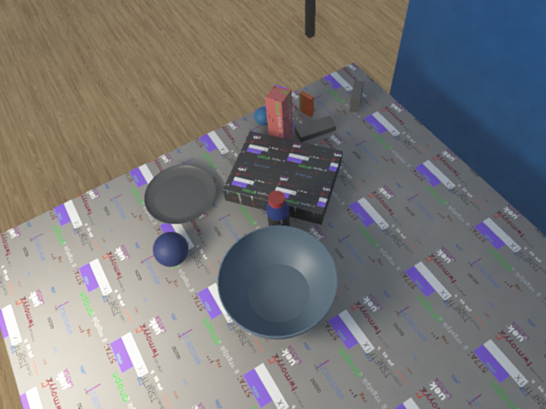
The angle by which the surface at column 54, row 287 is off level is 0 degrees.
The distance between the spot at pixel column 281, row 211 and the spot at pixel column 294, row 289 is 0.144 metres.
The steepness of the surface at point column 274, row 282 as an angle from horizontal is 0 degrees.
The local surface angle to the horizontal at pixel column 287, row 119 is 90 degrees.
